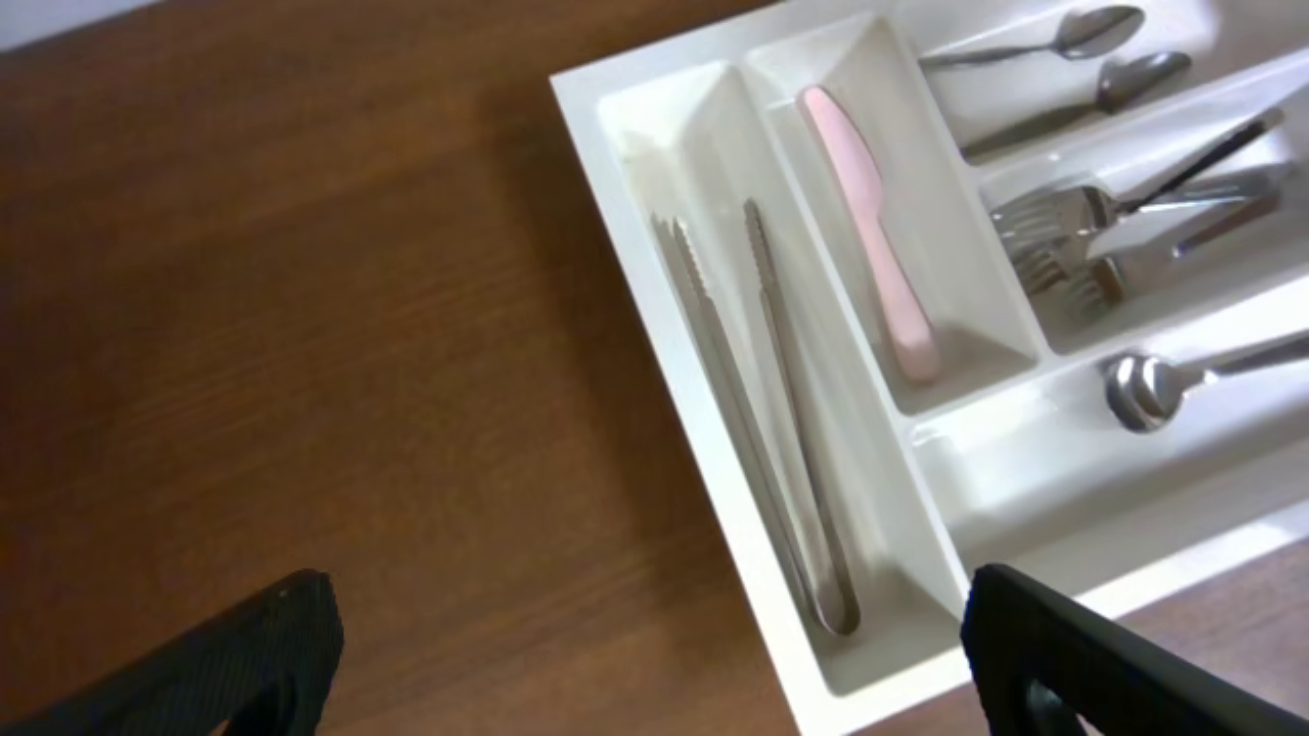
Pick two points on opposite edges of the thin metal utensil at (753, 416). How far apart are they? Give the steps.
True span ≈ 23.6 cm
Opposite edges: (665, 221), (851, 633)
Apparent span = √((851 - 665)² + (633 - 221)²) = 452 px
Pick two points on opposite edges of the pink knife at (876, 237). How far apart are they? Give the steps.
True span ≈ 17.5 cm
Opposite edges: (821, 87), (930, 381)
Apparent span = √((930 - 821)² + (381 - 87)²) = 314 px
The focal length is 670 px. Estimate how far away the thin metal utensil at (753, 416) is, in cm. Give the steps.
Distance from the camera = focal length × true span / apparent span = 670 × 23.6 / 452 = 35.0 cm
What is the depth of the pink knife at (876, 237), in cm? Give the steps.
Distance from the camera = focal length × true span / apparent span = 670 × 17.5 / 314 = 37.3 cm
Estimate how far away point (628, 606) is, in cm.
34.0
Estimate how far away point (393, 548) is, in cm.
34.0
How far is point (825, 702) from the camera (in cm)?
28.8
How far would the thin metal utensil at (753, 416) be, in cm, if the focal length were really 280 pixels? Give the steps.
Distance from the camera = focal length × true span / apparent span = 280 × 23.6 / 452 = 14.6 cm
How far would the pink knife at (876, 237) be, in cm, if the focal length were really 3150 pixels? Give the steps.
Distance from the camera = focal length × true span / apparent span = 3150 × 17.5 / 314 = 175.6 cm
